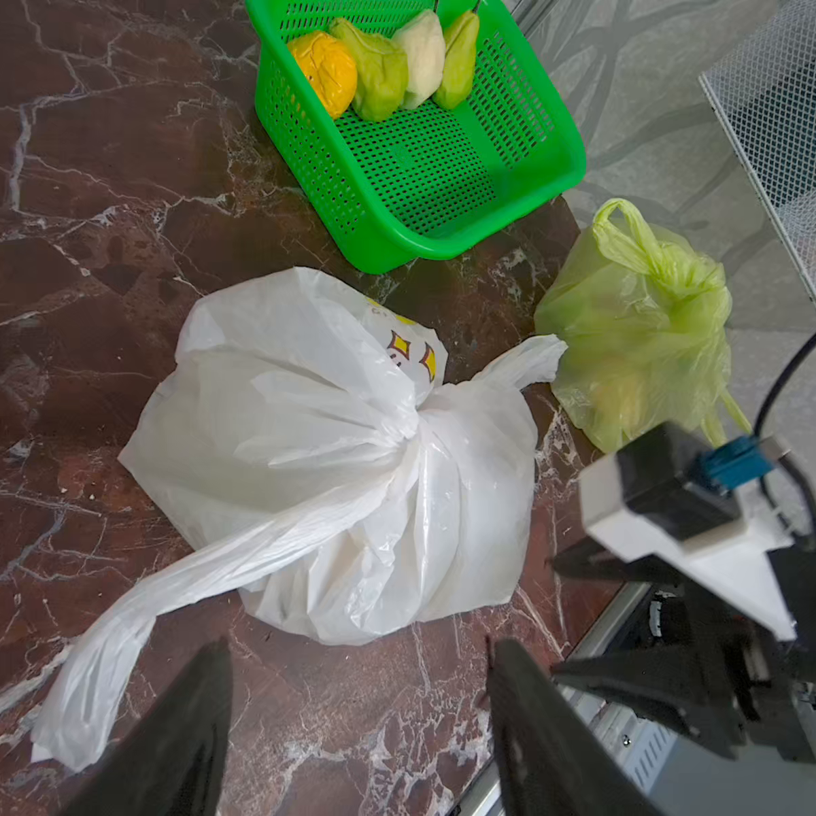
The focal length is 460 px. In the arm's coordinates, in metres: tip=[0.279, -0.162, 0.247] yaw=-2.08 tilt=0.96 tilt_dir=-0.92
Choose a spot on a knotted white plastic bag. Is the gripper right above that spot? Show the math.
Knotted white plastic bag: pixel (333, 458)
Spot straight below the gripper: (174, 625)
Offset right in the picture ≈ 0.041 m
Offset up in the picture ≈ 0.071 m
Picture right, in the arm's axes = (cos(yaw), sin(yaw)) = (cos(-2.08), sin(-2.08)) = (-0.487, -0.873)
Picture up, in the arm's axes = (-sin(yaw), cos(yaw)) = (0.873, -0.487)
Move = offset right × picture right + offset up × picture up = 0.041 × (-0.487, -0.873) + 0.071 × (0.873, -0.487) = (0.042, -0.070) m
New position = tip + move = (0.279, -0.162) + (0.042, -0.070) = (0.321, -0.232) m
Distance to move = √(0.042² + (-0.070)²) = 0.082 m
Lined up (within 0.02 m)? 0.082 ≥ 0.02, so no
